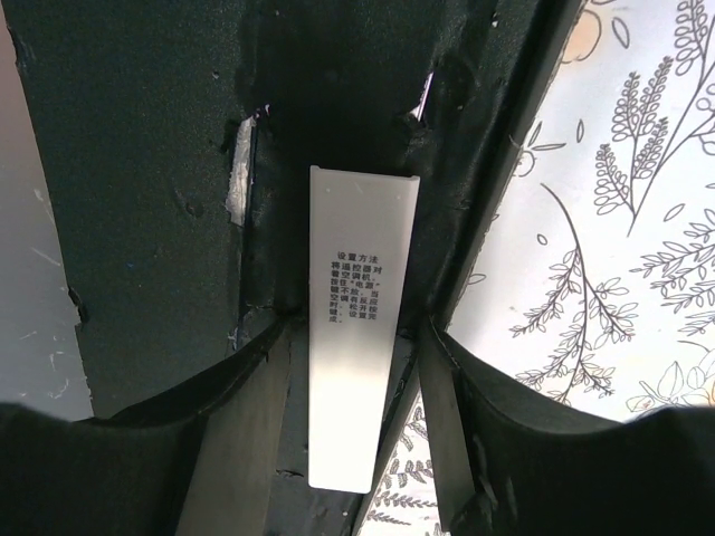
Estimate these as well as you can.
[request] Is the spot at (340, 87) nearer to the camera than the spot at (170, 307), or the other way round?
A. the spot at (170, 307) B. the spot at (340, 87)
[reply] B
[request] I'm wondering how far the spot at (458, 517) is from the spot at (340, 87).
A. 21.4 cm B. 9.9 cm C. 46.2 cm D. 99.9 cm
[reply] B
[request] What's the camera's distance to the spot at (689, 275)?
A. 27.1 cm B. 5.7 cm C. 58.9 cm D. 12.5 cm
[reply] D
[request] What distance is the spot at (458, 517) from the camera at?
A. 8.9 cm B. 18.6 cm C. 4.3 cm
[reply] A
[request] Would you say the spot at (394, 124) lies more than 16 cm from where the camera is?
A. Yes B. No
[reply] B
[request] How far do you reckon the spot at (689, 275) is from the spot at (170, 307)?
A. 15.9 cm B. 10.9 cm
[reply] A
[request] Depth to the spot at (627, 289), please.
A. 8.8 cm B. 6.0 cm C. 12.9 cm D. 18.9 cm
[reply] C
